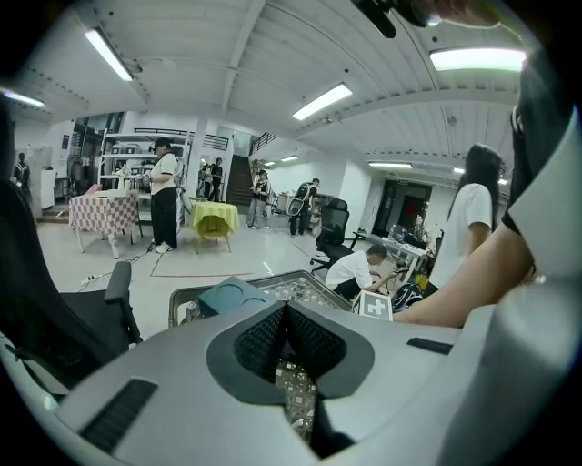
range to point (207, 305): 0.31 m
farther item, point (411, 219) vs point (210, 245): Point (411, 219)
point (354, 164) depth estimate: 3.55 m
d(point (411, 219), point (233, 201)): 6.72 m
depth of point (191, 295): 0.40 m
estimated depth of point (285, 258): 2.33 m
